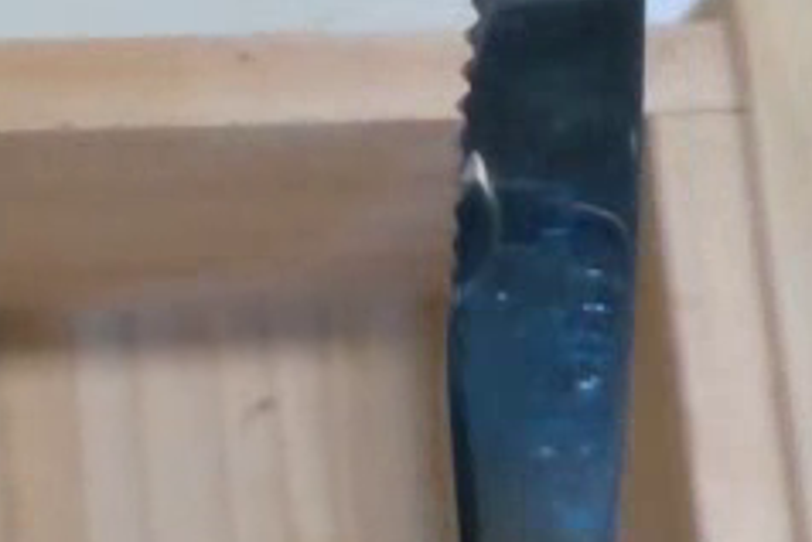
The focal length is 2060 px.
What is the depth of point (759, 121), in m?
0.33
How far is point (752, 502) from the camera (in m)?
0.31
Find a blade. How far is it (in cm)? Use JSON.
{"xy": [551, 322], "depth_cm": 17.1}
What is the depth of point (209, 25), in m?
0.43
